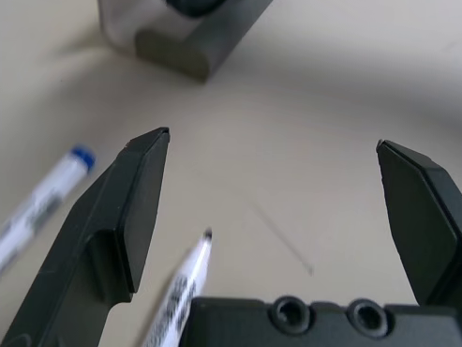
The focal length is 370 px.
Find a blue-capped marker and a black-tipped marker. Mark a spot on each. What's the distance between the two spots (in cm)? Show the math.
Blue-capped marker: pixel (12, 230), depth ≈ 16.3 cm
Black-tipped marker: pixel (181, 290), depth ≈ 16.2 cm
Offset across the image ≈ 8.0 cm
Depth offset = 16.3 - 16.2 = 0.1 cm
Distance = sqrt(offset across the image^2 + depth offset^2) = sqrt(8.0^2 + 0.1^2) = 8.0 cm
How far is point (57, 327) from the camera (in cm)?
6.2
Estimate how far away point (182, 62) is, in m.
0.25
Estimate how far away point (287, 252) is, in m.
0.19
